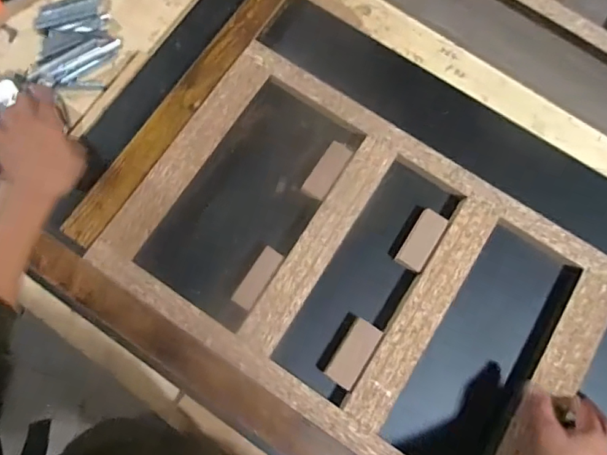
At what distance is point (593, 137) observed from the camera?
0.756 meters

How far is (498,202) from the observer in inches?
26.32

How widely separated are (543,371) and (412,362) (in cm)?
15.6

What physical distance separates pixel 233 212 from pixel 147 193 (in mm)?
112

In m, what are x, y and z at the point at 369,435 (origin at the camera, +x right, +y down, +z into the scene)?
(0.070, 0.235, 0.575)

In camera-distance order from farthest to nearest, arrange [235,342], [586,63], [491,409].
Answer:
[586,63] → [491,409] → [235,342]

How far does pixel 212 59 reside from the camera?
64.3 cm

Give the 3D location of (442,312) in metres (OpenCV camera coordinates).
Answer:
(0.161, 0.101, 0.620)

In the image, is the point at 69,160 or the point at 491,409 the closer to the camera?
the point at 69,160

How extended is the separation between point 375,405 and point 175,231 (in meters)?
0.312

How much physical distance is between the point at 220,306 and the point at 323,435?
0.183 m

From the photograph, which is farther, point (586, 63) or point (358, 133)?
point (586, 63)

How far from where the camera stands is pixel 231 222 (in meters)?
0.606

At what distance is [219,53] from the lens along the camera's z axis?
647 mm

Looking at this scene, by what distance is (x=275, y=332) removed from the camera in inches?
22.66

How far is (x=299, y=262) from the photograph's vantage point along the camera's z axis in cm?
60.0

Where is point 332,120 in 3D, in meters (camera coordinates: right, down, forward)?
(0.035, -0.144, 0.651)

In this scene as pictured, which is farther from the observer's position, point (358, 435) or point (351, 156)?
point (351, 156)

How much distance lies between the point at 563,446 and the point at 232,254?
1.299 ft

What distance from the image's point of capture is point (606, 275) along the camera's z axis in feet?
2.208

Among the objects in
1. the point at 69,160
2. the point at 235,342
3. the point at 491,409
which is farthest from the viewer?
the point at 491,409

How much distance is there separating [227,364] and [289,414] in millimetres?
90

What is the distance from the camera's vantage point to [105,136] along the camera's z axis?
60.2 centimetres
